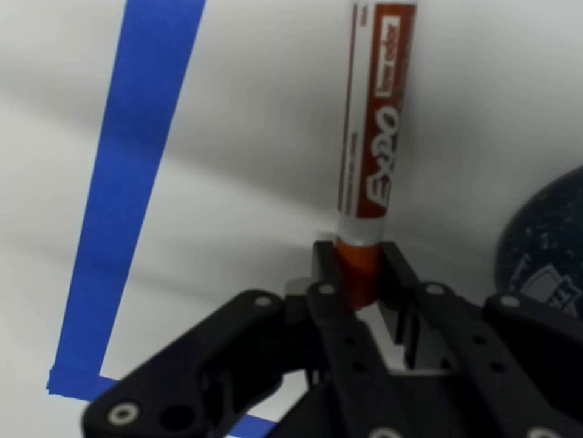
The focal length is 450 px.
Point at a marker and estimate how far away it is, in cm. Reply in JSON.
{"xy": [382, 20], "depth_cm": 12.6}
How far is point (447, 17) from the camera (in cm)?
14.2
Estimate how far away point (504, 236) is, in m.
0.179
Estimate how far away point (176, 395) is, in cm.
8.7
